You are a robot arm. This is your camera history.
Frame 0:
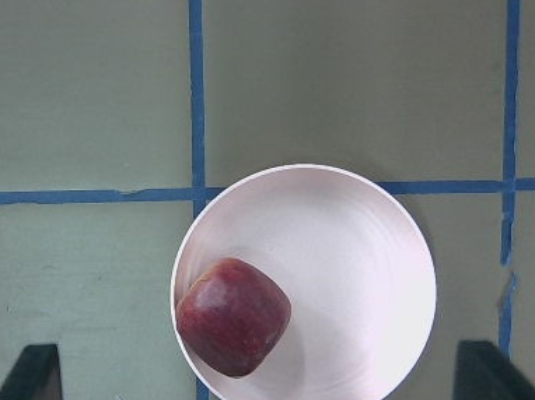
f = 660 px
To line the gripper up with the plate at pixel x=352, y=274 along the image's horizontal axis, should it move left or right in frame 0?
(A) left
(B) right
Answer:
B
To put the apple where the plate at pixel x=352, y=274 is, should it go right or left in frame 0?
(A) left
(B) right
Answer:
B
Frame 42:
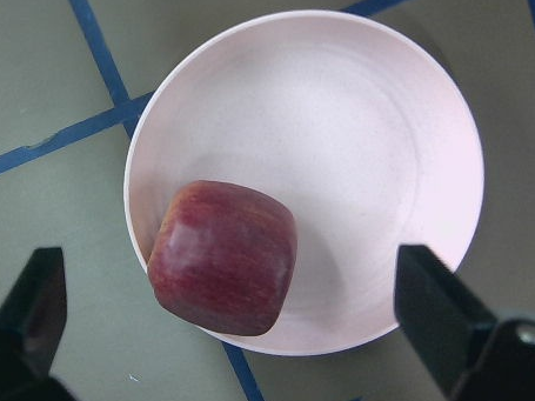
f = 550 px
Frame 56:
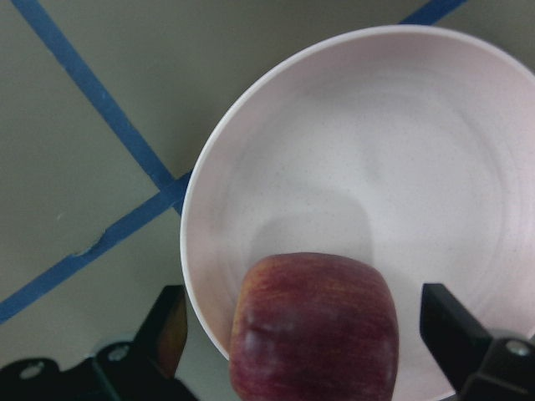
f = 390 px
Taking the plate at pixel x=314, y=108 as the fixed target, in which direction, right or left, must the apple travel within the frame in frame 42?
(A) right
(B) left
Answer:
A
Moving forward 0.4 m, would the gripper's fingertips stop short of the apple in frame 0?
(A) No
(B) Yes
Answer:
A
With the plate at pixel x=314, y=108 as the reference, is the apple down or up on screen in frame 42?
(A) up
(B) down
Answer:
B
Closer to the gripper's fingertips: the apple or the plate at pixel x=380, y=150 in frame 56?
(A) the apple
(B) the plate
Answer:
A
